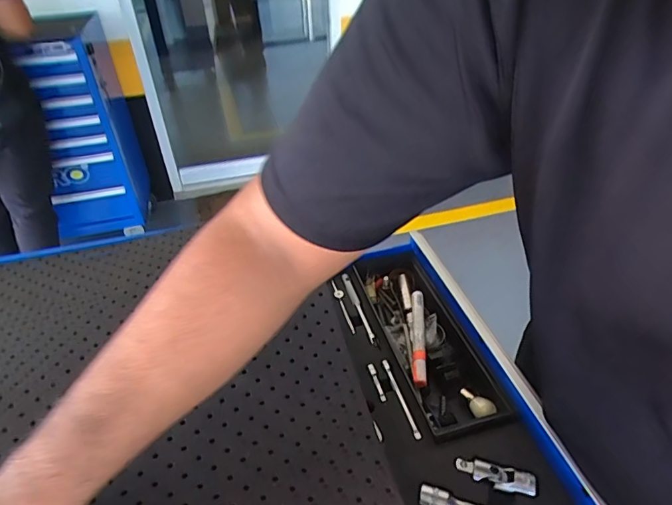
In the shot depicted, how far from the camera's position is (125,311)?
47.8 cm

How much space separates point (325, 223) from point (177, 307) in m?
0.11

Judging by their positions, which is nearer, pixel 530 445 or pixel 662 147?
pixel 662 147

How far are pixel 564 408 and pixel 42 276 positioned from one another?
1.871ft

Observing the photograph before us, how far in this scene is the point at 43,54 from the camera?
5.731 ft

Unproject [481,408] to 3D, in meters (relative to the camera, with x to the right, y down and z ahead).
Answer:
(0.157, 0.169, 0.500)

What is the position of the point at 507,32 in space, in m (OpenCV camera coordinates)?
(0.073, -0.094, 0.198)

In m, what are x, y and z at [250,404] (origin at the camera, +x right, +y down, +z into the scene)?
(-0.074, 0.132, 0.402)

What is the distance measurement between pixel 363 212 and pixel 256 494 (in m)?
0.23

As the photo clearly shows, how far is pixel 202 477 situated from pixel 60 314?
249mm

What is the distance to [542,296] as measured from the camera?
302mm

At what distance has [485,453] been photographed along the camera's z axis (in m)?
0.45

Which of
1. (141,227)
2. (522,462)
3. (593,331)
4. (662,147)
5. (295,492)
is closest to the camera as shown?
(662,147)

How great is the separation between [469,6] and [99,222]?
7.055 ft

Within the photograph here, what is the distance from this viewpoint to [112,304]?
49.1 centimetres

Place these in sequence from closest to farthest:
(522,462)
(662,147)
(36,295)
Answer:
(662,147), (522,462), (36,295)

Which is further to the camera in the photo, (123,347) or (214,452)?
(214,452)

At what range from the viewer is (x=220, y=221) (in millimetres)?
323

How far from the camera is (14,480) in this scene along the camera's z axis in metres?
0.29

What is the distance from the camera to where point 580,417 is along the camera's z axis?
1.143ft

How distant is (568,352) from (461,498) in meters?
0.19

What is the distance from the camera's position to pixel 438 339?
0.57 meters

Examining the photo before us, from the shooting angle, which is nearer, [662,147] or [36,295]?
[662,147]
